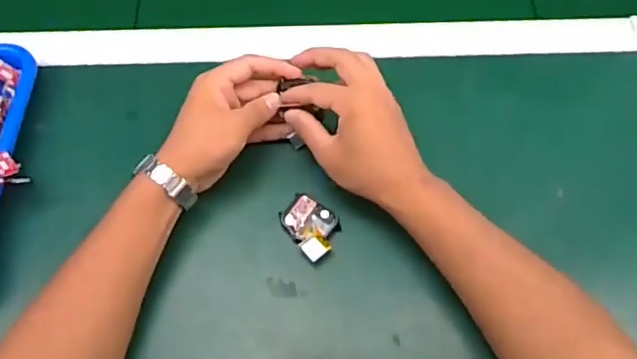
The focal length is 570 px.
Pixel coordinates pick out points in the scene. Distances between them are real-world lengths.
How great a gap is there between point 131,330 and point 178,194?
10.9 centimetres

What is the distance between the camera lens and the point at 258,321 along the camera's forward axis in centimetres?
45.8

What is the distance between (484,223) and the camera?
0.421 meters

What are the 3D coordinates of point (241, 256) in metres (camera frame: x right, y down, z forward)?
(-0.065, 0.065, 0.478)

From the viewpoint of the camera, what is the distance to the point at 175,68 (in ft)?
1.938

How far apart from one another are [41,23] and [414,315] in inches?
22.69

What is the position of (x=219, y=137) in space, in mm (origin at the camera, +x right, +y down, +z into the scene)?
(-80, -34, 459)

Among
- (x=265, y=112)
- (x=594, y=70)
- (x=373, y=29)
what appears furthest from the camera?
(x=373, y=29)

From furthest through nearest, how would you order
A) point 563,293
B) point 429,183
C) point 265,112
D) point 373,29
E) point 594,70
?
point 373,29 > point 594,70 > point 265,112 > point 429,183 > point 563,293

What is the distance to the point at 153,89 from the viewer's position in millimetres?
582

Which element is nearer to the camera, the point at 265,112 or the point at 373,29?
the point at 265,112

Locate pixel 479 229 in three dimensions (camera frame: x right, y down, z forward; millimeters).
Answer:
(117, 36, 416)

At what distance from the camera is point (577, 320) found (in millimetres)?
379

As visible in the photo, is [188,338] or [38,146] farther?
[38,146]

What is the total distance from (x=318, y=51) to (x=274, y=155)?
0.340 feet

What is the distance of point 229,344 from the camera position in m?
0.450

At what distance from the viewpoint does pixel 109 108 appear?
0.557m

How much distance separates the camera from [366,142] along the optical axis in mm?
429

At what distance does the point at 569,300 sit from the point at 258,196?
0.259 metres

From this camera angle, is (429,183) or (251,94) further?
(251,94)

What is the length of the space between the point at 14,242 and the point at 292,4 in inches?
20.65

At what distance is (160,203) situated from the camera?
1.440 ft

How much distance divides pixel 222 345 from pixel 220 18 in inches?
20.70
